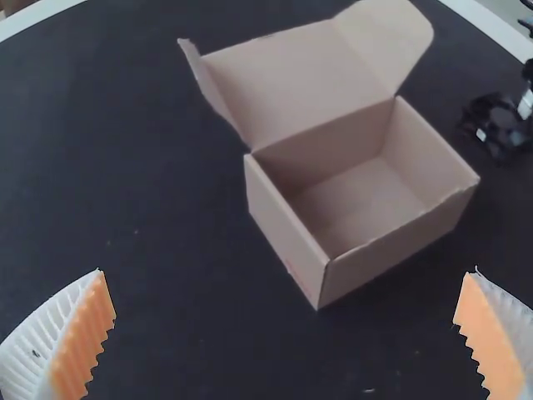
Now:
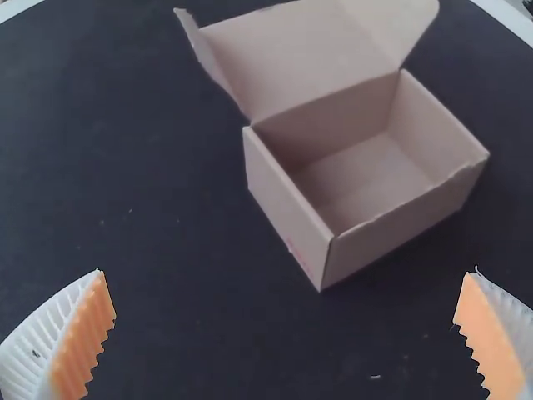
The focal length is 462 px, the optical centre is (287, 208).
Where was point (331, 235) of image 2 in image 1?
[327, 259]
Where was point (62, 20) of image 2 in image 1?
[65, 39]
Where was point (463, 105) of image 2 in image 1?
[457, 128]
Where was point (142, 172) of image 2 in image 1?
[146, 194]
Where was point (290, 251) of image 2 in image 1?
[289, 272]
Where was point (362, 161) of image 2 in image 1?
[358, 185]
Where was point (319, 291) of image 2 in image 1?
[316, 310]
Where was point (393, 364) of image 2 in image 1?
[387, 379]
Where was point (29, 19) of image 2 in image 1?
[32, 37]
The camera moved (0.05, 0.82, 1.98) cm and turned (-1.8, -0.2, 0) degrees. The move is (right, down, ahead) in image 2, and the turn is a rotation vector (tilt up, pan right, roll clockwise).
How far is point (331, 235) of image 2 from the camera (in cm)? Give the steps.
Match in image 1: (327, 259)
Lens distortion: small
With the camera's turn undone = (327, 259) rotated by (1.8, 0.2, 0) degrees = (329, 244)
Disparity in y = 244 − 235 = 9 px, too small to triangulate
Depth ≈ 31.9 cm
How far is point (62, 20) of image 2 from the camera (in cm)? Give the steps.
Match in image 1: (65, 39)
Lens distortion: too large to triangulate
Depth ≈ 64.5 cm
